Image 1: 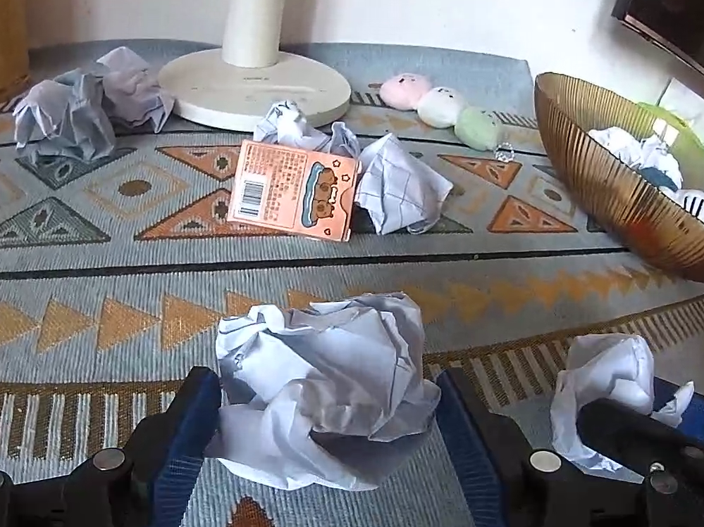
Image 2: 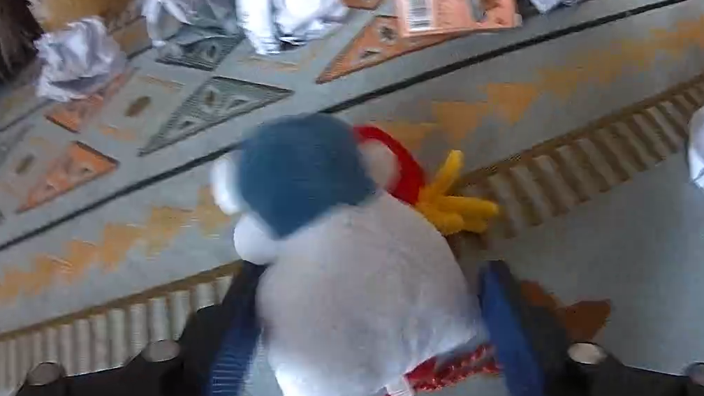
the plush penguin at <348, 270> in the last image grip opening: 5 cm.
